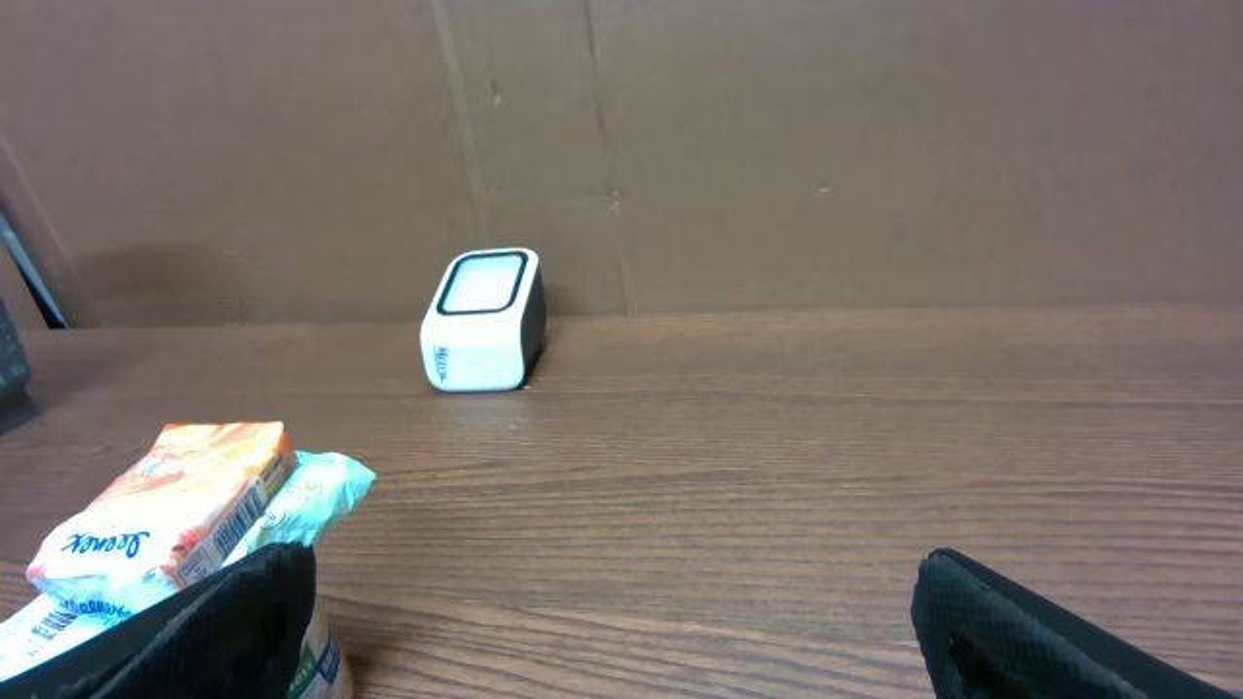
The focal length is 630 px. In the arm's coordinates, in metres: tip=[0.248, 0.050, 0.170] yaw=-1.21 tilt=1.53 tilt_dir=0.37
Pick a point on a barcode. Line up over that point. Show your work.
Barcode: at (230, 531)
Spot straight below the gripper: below the image
Error right in the image ~ -0.149 m
Error up in the image ~ 0.100 m
Image right, in the arm's axes = (cos(yaw), sin(yaw)) = (cos(-1.21), sin(-1.21)) = (0.353, -0.936)
Image up, in the arm's axes = (-sin(yaw), cos(yaw)) = (0.936, 0.353)
Move = error right * image right + error up * image up = -0.149 * (0.353, -0.936) + 0.100 * (0.936, 0.353) = (0.041, 0.175) m
Target = tip + move = (0.248, 0.050) + (0.041, 0.175) = (0.289, 0.225) m
Length of the move = sqrt(0.041**2 + 0.175**2) = 0.180 m
Lined up already (within 0.02 m)? 0.180 >= 0.02, so no
